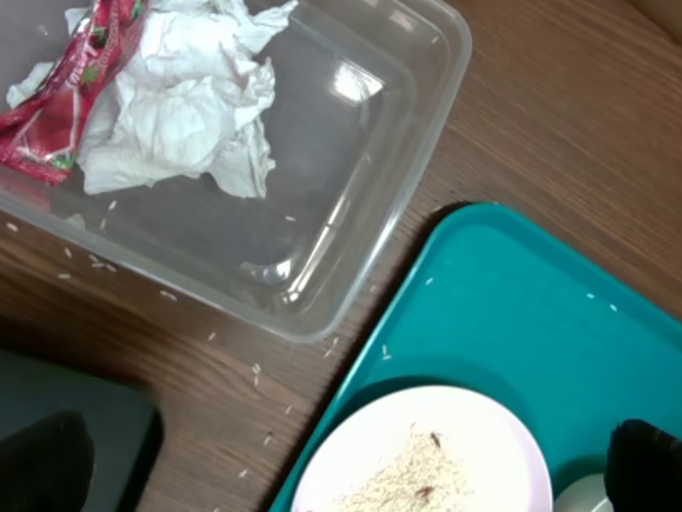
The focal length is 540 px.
> Find x, y, z, in metres, such that the red wrapper is at the fingertip point plus (x, y, z) along the camera axes x right, y up, z backward.
-0.175, 0.093, -0.198
